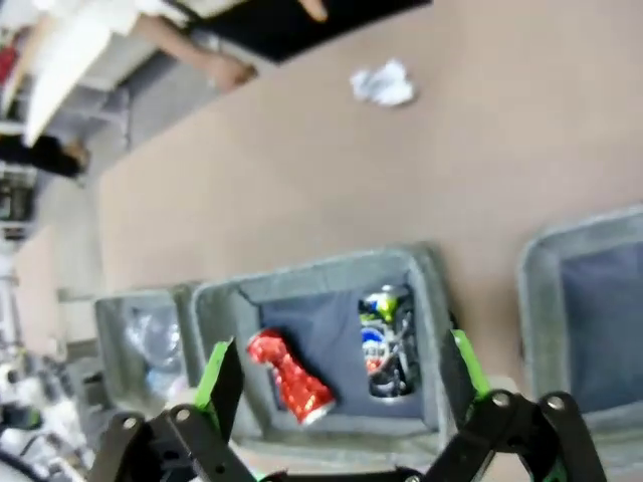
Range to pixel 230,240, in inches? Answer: Roughly 20.5 inches from the viewpoint.
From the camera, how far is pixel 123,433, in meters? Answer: I'd say 0.081 meters.
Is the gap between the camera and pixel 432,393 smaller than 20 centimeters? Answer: no
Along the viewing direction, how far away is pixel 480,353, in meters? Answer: 0.340 meters, roughly.
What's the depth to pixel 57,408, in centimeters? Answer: Approximately 125.2 centimeters.
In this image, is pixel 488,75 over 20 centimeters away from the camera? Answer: yes
